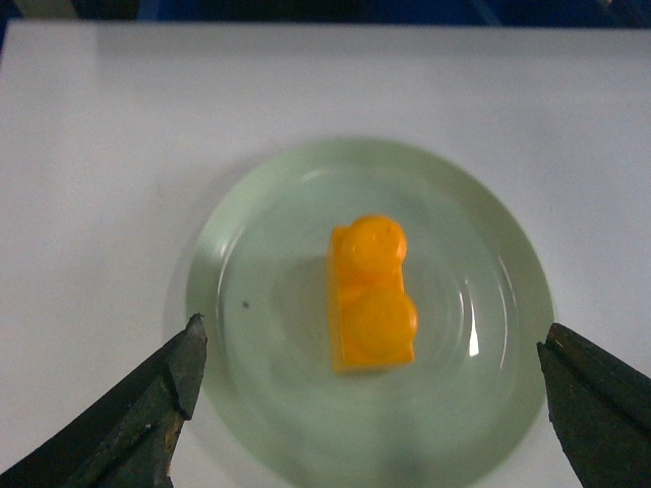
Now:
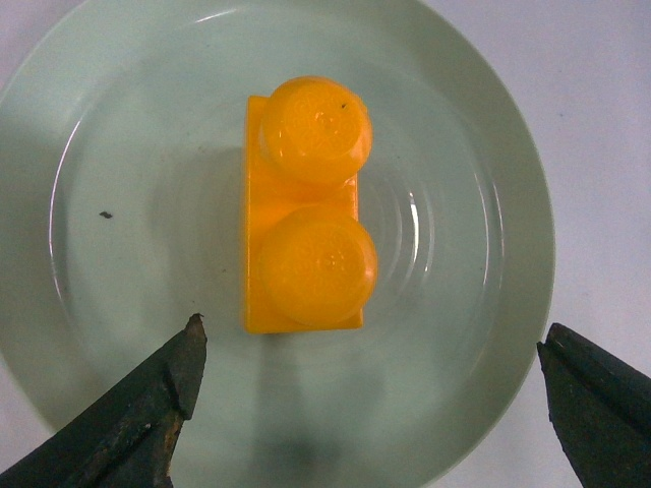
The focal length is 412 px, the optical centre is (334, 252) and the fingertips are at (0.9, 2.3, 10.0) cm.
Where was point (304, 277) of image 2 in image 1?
[376, 325]
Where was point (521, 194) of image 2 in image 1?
[523, 270]
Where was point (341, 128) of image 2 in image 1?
[388, 241]
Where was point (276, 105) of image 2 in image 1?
[351, 232]
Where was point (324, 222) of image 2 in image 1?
[384, 293]
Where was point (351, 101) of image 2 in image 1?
[393, 226]
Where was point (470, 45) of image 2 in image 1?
[471, 176]
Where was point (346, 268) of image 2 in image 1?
[399, 318]
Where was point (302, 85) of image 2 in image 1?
[365, 220]
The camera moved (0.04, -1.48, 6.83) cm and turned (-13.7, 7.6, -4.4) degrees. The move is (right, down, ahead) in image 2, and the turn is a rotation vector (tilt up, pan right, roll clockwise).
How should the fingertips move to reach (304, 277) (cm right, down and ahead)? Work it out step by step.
In image 1: (376, 325)
Lens distortion: small
Without the rotation = (376, 325) rotated by (13.7, -7.6, 4.4) degrees = (319, 226)
Shift in y = 226 - 277 = -51 px
Pixels from centre = 226 - 252 = -26 px
Depth = (focal length × move down - pixels from centre × move ahead) / shift = (412 × (-1.48) - (-26) × 6.83) / (-51) = (-609.76 - (-177.58)) / (-51) = -432.18 / (-51) = 8.5 cm
Right of the camera = (x - centre x) × depth / focal length = (304 - 334) × 8.5 / 412 = -0.6 cm
Down from the camera = (y - centre y) × depth / focal length = (277 - 252) × 8.5 / 412 = 0.5 cm
Offset = (right, down, depth) - fingertips = (-0.6, 0.5, 8.5) - (0.9, 2.3, 10.0) = (-1.5, -1.8, -1.5) cm
Between the fingers? no
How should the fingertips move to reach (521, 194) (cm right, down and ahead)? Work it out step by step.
In image 1: (523, 270)
Lens distortion: small
Without the rotation = (523, 270) rotated by (13.7, -7.6, 4.4) degrees = (464, 184)
Shift in x = 464 - 521 = -57 px
Pixels from centre = 464 - 334 = 130 px
Depth = (focal length × move right - pixels from centre × move ahead) / shift = (412 × 0.04 - 130 × 6.83) / (-57) = (16.48 - 887.9) / (-57) = -871.42 / (-57) = 15.3 cm
Right of the camera = (x - centre x) × depth / focal length = (521 - 334) × 15.3 / 412 = 6.9 cm
Down from the camera = (y - centre y) × depth / focal length = (194 - 252) × 15.3 / 412 = -2.2 cm
Offset = (right, down, depth) - fingertips = (6.9, -2.2, 15.3) - (0.9, 2.3, 10.0) = (6.0, -4.5, 5.3) cm
Between the fingers? no
